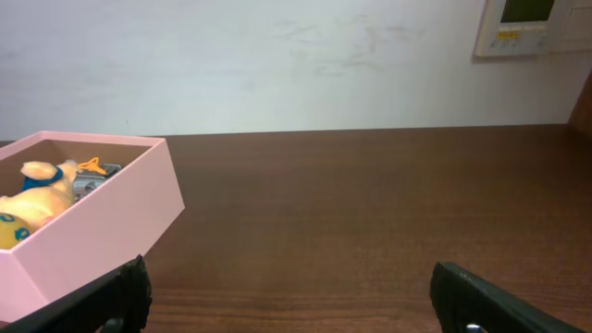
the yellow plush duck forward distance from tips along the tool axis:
21 cm
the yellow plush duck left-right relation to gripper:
left
